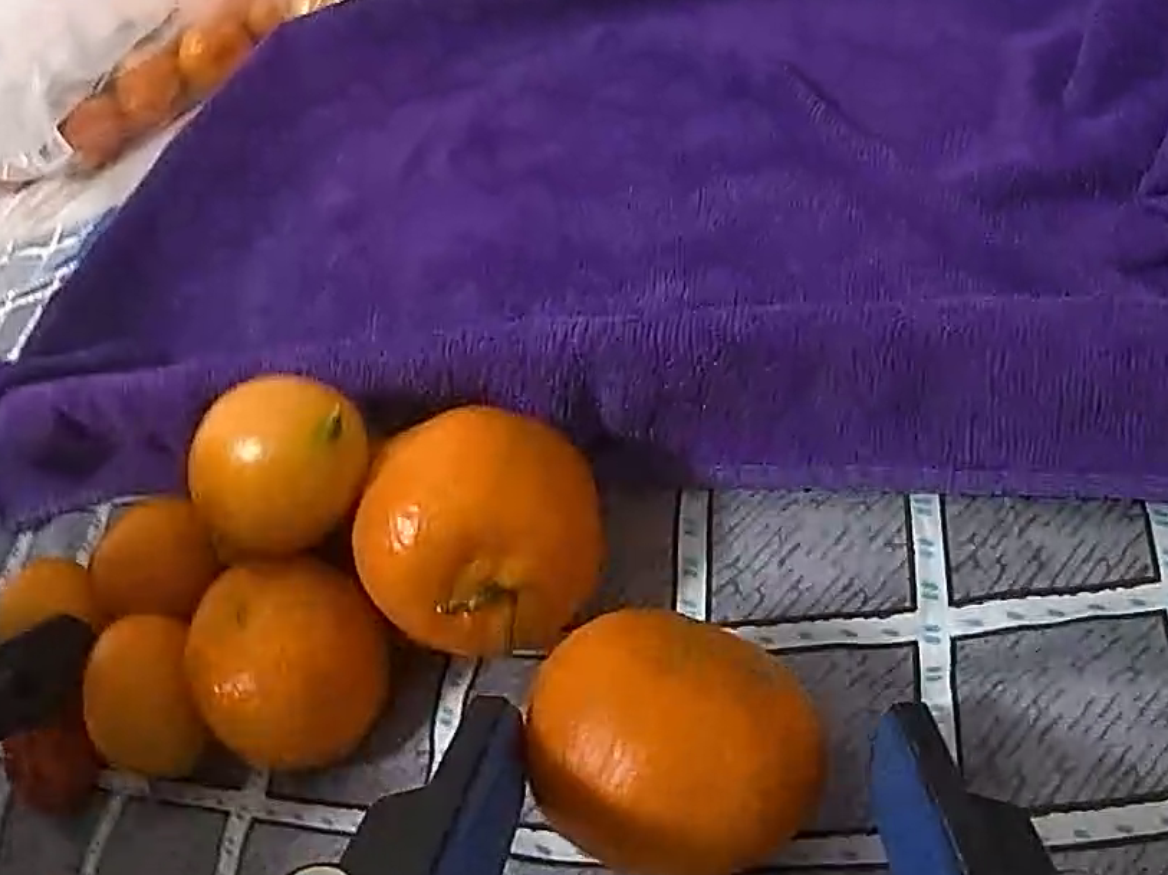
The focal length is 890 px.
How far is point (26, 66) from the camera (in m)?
0.28
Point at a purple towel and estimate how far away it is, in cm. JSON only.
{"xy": [881, 191], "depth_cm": 19.5}
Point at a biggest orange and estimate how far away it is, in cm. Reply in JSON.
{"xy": [673, 749], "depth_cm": 10.4}
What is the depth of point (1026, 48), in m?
0.21
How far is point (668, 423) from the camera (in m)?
0.15
